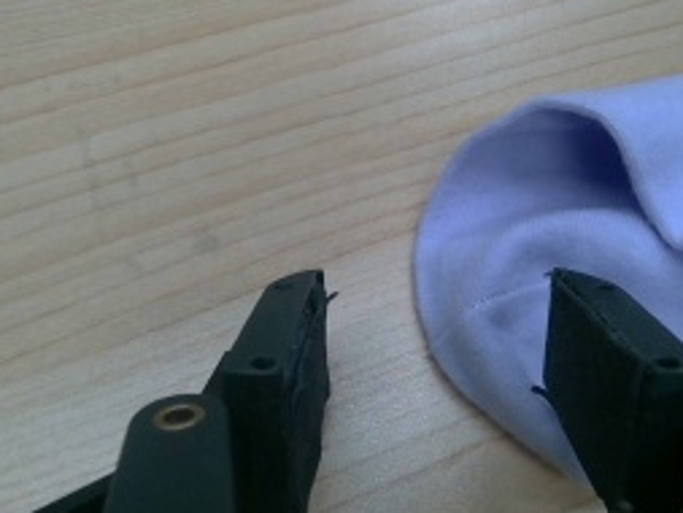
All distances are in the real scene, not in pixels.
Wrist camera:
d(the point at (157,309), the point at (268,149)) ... 0.047 meters.
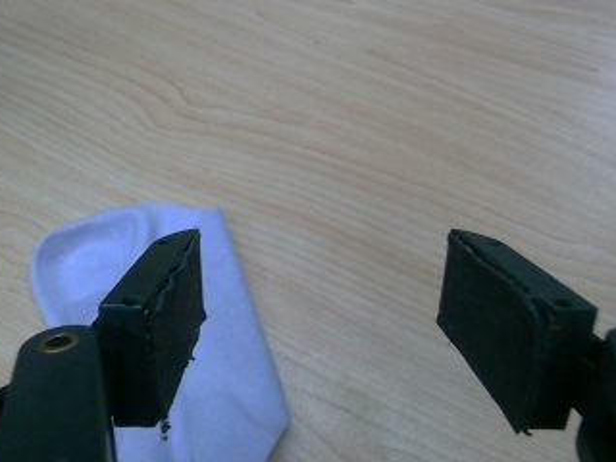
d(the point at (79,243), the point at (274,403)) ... 0.110 meters.
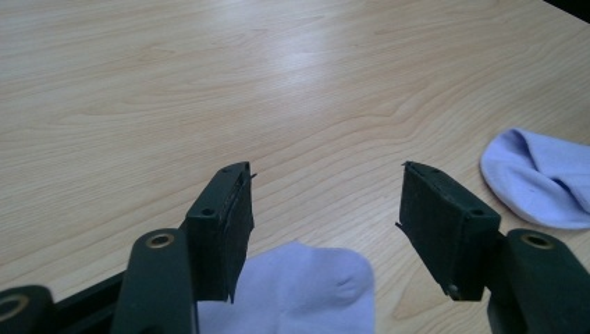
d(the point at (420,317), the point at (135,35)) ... 0.339 meters.
